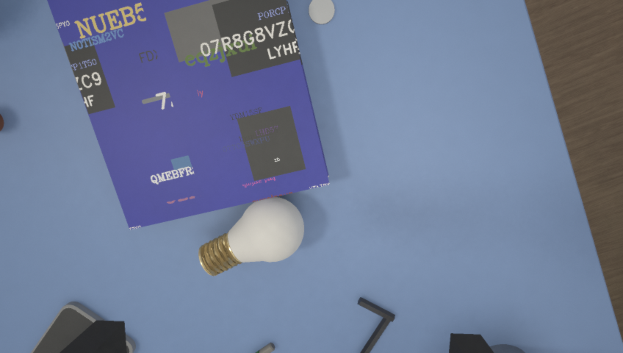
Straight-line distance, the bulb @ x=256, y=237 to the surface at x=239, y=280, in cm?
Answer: 7.7 cm
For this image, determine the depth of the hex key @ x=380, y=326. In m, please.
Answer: 0.281 m
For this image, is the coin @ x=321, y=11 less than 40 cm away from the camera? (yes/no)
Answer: yes
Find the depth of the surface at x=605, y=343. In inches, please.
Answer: 11.1 in
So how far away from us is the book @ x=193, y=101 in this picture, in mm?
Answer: 229 mm
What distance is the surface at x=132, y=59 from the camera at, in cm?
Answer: 22.5 cm
